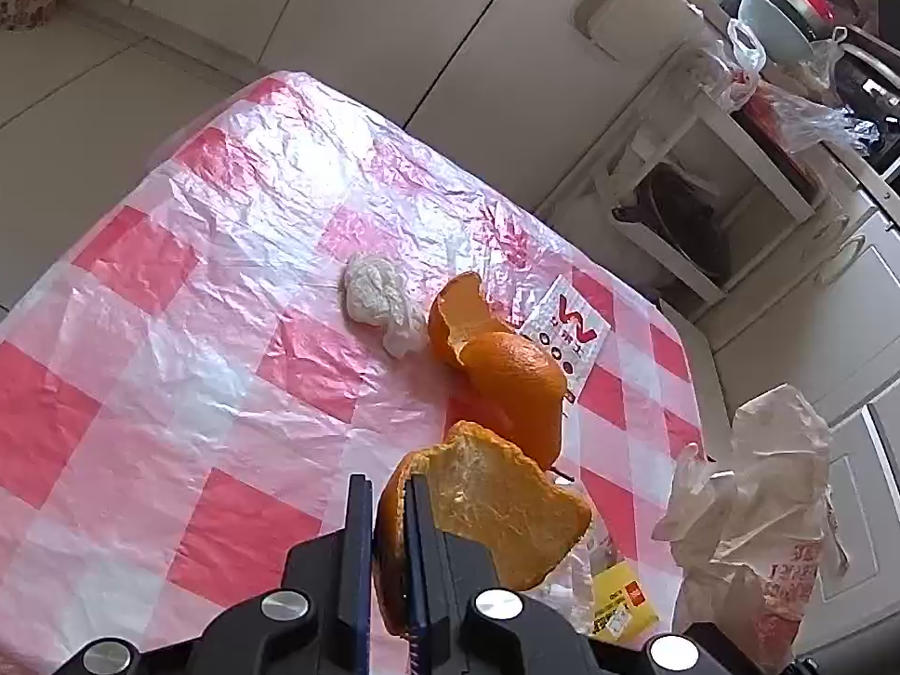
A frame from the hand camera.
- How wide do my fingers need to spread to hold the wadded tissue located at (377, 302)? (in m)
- 0.041 m
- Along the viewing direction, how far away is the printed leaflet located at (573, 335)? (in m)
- 0.447 m
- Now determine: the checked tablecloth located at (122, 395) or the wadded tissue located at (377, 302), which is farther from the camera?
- the wadded tissue
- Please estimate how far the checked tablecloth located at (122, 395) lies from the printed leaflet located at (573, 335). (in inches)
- 13.6 in
